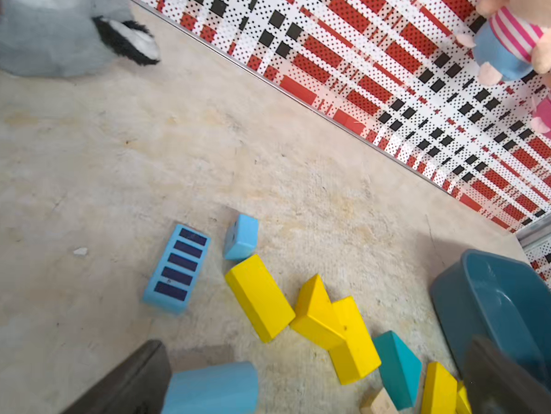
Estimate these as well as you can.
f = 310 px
the light-blue cylinder at (206,396) L/R: left
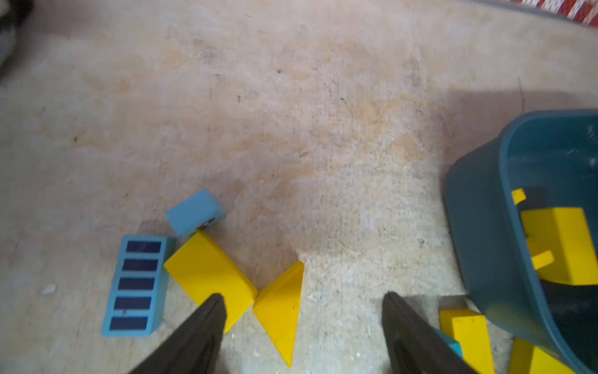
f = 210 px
the striped blue block L/R: left
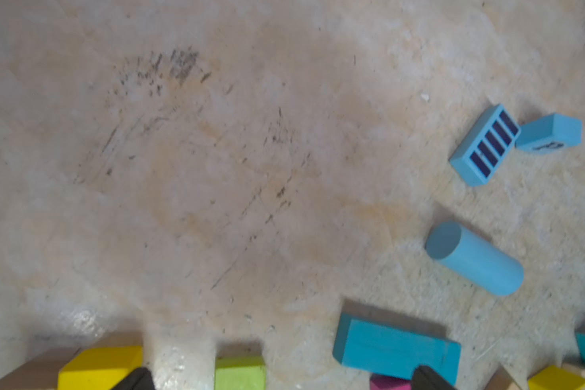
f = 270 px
the yellow block L/R: left
